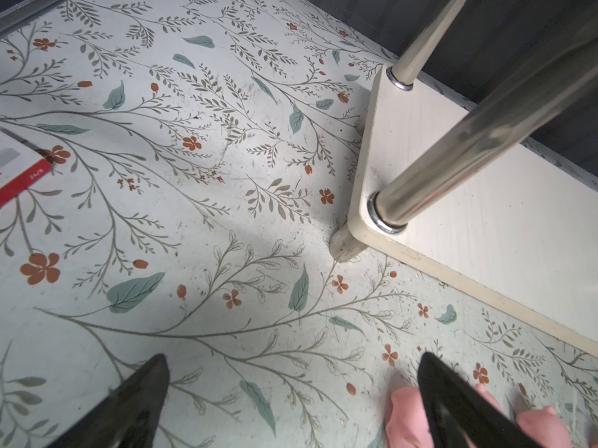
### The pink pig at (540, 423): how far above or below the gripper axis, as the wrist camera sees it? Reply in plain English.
Nudge it 12.9cm down.

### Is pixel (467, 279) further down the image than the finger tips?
No.

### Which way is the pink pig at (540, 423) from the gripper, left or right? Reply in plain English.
From what I can see, right.

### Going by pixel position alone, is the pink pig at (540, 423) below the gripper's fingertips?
Yes.

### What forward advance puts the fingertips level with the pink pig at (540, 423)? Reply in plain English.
4.6cm in the pointing direction.

